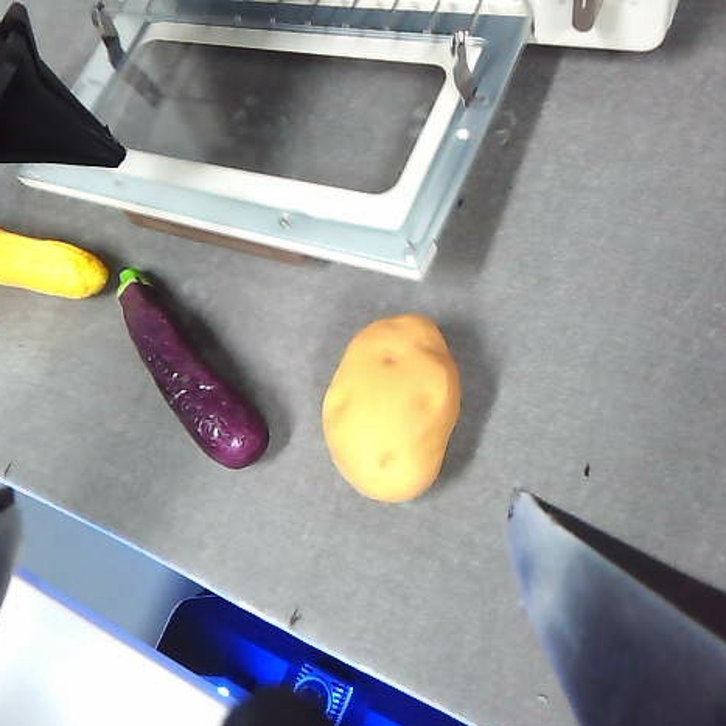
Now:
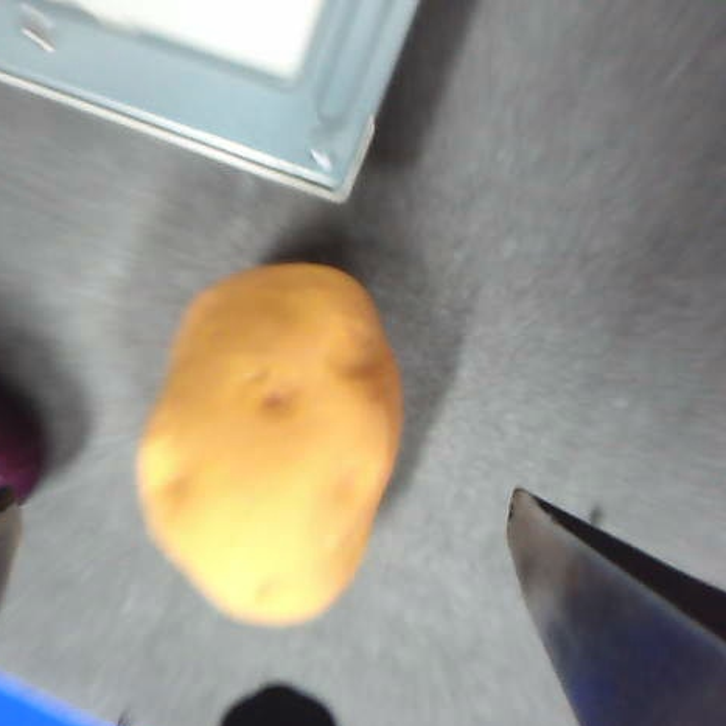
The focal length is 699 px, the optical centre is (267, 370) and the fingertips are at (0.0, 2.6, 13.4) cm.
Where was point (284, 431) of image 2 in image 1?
[392, 372]
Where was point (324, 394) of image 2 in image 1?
[412, 356]
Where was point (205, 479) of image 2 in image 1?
[354, 398]
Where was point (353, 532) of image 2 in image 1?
[431, 433]
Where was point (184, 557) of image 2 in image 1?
[343, 443]
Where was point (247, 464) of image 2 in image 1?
[375, 387]
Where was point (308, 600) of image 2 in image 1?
[407, 472]
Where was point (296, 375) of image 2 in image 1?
[399, 348]
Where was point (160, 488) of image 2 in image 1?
[333, 411]
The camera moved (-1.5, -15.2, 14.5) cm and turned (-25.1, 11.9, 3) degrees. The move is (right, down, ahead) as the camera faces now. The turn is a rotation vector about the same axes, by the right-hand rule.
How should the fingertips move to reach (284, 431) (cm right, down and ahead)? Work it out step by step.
In image 1: (392, 372)
Lens distortion: small
With the camera's turn undone = (392, 372) rotated by (25.1, -11.9, -3) degrees = (240, 43)
Shift in y = 43 − 431 = -388 px
Pixels from centre = 43 − 370 = -327 px
Depth = (focal length × move down − pixels from centre × move ahead) / shift = (699 × (-15.2) − (-327) × 14.5) / (-388) = (-10624.8 − (-4741.5)) / (-388) = -5883.3 / (-388) = 15.2 cm
Right of the camera = (x − centre x) × depth / focal length = (284 − 267) × 15.2 / 699 = 0.4 cm
Down from the camera = (y − centre y) × depth / focal length = (431 − 370) × 15.2 / 699 = 1.3 cm
From the fingertips = (right, down, depth) − fingertips = (0.4, 1.3, 15.2) − (0.0, 2.6, 13.4) = (0.4, -1.3, 1.8) cm
Between the fingers? no
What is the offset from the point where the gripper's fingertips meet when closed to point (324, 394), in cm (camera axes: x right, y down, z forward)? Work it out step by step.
In image 1: (412, 356)
Lens distortion: small
With the camera's turn undone = (412, 356) rotated by (25.1, -11.9, -3) degrees = (261, 24)
Shift in y = 24 − 394 = -370 px
Pixels from centre = 24 − 370 = -346 px
Depth = (focal length × move down − pixels from centre × move ahead) / shift = (699 × (-15.2) − (-346) × 14.5) / (-370) = (-10624.8 − (-5017)) / (-370) = -5607.8 / (-370) = 15.2 cm
Right of the camera = (x − centre x) × depth / focal length = (324 − 267) × 15.2 / 699 = 1.2 cm
Down from the camera = (y − centre y) × depth / focal length = (394 − 370) × 15.2 / 699 = 0.5 cm
From the fingertips = (right, down, depth) − fingertips = (1.2, 0.5, 15.2) − (0.0, 2.6, 13.4) = (1.2, -2.1, 1.8) cm
Between the fingers? no
